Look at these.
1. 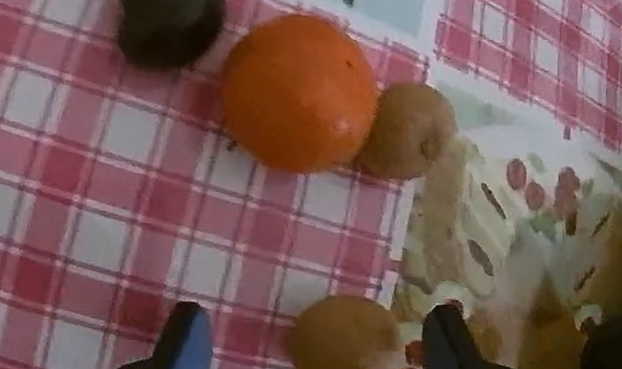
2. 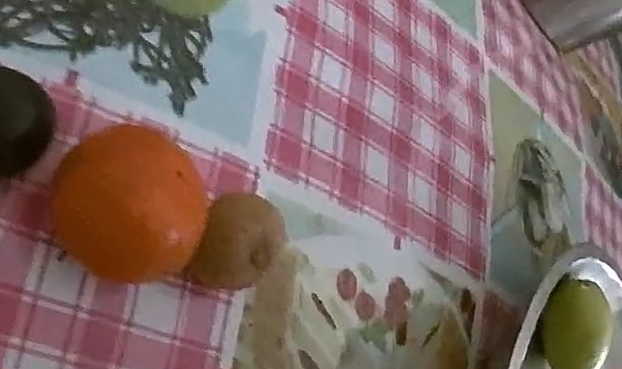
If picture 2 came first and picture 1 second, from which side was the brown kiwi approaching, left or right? Left.
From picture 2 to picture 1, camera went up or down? Down.
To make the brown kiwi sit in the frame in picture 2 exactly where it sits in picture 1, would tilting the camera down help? Yes.
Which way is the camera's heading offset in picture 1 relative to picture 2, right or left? Left.
